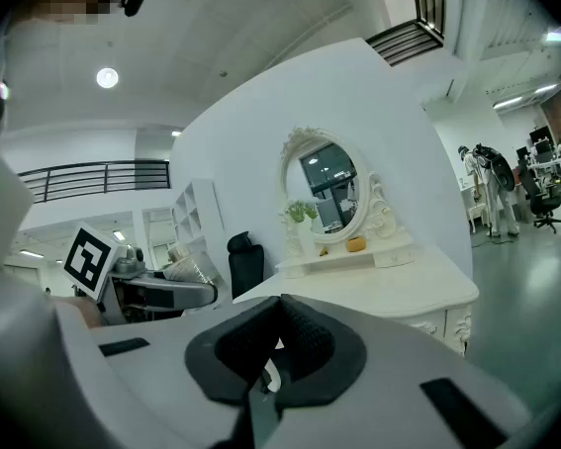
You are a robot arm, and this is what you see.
deeper object, the dressing table at <383, 292> vs the spot at pixel <312, 278> = the spot at pixel <312, 278>
excess range of the spot at pixel <187, 173> relative to the spot at pixel <240, 179> = 89 centimeters
the spot at pixel <404, 262> distance from viewpoint = 49 centimeters
distance between the spot at pixel <401, 130> and the dressing table at <383, 292> = 72 centimeters
distance the spot at pixel <187, 173> to the spot at pixel <312, 278> = 253 centimeters
